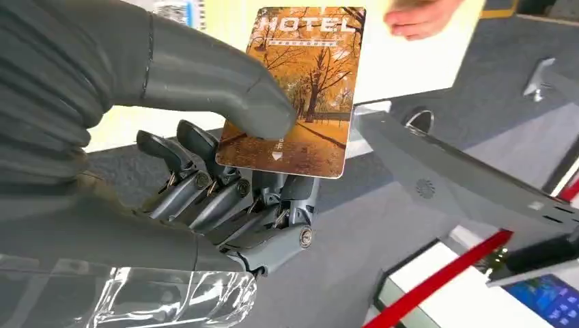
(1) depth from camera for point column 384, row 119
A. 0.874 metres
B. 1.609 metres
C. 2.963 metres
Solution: B. 1.609 metres
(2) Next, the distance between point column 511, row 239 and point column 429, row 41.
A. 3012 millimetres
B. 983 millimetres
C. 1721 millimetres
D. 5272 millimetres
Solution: B. 983 millimetres
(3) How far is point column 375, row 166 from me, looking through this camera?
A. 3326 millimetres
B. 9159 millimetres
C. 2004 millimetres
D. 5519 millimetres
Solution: C. 2004 millimetres
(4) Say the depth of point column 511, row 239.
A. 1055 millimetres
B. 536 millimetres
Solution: A. 1055 millimetres
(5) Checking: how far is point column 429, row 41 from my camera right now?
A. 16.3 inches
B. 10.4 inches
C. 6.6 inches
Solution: A. 16.3 inches
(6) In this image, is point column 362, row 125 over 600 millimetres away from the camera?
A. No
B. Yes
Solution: B. Yes
